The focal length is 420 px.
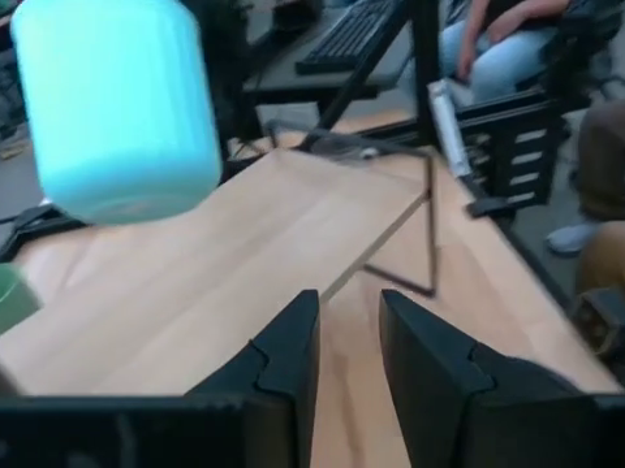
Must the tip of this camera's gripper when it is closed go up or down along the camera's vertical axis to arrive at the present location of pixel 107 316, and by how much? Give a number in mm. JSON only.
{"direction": "down", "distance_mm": 44}

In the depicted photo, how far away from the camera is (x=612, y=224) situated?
73.1 centimetres

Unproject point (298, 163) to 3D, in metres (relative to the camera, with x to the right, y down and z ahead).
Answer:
(-0.015, -0.077, 0.458)

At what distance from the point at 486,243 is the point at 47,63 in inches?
18.82

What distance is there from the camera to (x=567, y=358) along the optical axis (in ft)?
1.245

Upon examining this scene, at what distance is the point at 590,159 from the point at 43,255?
1.556m

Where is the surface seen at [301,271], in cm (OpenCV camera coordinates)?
(-0.9, 2.8, 32.3)

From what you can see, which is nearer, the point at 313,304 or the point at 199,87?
the point at 313,304

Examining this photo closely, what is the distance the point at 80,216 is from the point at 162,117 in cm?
5.8

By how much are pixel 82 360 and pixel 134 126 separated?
200mm

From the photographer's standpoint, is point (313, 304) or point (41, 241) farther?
point (41, 241)

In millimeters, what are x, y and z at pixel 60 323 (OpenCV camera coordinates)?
(-199, 70, 329)

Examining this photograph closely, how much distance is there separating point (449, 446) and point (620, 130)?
153.8cm

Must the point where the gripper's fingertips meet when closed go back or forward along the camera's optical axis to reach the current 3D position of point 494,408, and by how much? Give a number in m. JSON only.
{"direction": "back", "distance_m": 0.056}

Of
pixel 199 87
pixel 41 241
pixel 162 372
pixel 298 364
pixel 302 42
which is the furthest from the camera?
pixel 302 42

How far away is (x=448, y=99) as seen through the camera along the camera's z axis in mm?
662

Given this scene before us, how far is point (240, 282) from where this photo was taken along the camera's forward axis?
12.82 inches

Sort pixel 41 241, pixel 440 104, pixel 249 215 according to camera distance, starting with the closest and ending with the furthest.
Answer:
1. pixel 249 215
2. pixel 440 104
3. pixel 41 241

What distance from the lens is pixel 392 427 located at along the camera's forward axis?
362 mm

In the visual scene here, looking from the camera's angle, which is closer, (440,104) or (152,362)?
(152,362)

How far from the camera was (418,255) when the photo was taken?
52.2 cm

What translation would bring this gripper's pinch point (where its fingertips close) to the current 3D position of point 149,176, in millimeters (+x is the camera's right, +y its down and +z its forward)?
(-79, -45, 69)

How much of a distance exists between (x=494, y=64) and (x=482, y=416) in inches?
62.79

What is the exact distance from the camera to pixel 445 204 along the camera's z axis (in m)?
0.592

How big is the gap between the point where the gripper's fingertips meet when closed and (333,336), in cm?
35.3

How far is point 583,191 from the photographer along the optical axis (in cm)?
147.0

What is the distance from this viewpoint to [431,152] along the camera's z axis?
27.78 inches
